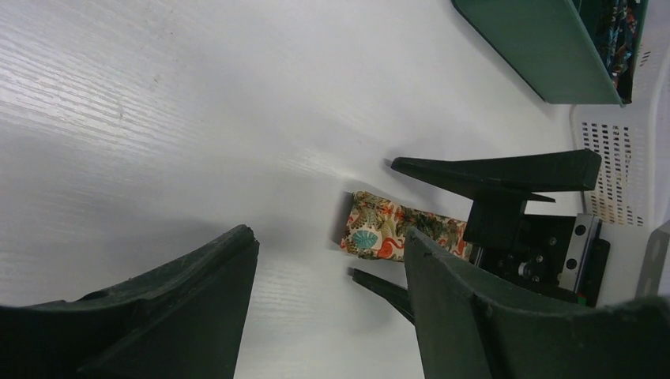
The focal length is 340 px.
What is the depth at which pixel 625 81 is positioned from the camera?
41.2 cm

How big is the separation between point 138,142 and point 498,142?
35.0cm

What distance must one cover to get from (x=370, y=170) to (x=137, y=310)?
0.198 meters

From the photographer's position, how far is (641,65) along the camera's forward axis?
47.8 centimetres

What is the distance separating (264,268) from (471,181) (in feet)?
0.473

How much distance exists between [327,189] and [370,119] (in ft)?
0.199

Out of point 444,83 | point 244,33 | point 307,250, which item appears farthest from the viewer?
point 444,83

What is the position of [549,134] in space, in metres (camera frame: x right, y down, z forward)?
(0.298, -0.084, 0.484)

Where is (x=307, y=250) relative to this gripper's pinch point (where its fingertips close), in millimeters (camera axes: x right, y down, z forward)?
(-16, 20, 69)

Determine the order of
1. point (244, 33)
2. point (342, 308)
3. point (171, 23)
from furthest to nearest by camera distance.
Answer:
point (342, 308) > point (244, 33) > point (171, 23)

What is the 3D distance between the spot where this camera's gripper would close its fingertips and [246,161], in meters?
0.066

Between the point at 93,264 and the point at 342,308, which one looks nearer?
the point at 93,264

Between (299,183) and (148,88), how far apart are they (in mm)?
93

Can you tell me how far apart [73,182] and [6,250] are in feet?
0.104

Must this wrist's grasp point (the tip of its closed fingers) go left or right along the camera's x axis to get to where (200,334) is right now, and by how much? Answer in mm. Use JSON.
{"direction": "left", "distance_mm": 33}

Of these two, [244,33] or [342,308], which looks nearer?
[244,33]

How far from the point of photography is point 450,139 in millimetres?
313

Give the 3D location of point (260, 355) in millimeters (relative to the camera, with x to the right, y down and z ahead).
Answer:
(-48, 97, 204)

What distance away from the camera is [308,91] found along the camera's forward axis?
20.5 centimetres

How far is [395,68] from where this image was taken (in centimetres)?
25.3

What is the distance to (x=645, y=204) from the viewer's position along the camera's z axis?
1.769 feet

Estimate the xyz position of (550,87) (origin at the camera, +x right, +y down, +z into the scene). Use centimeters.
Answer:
(25.0, -12.6, 40.4)

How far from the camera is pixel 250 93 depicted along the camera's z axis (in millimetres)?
180

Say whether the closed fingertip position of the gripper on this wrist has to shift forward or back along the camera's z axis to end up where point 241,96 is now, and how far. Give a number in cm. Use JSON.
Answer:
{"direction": "forward", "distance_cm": 2.8}

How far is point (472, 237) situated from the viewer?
25.1 cm

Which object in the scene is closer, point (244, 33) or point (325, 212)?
point (244, 33)

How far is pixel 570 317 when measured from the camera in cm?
4.1
